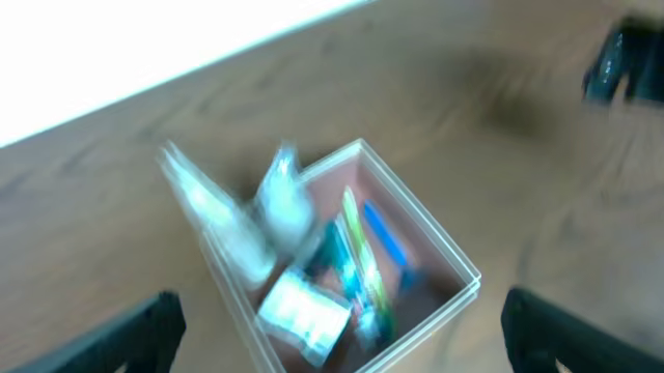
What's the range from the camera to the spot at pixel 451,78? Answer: 55.3 centimetres
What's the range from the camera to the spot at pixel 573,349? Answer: 6.8 centimetres
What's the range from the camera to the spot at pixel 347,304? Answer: 36.5 centimetres
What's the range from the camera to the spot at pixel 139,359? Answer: 7.7 centimetres
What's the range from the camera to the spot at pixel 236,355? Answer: 35.9 centimetres
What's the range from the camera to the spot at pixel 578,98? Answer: 52.5 centimetres
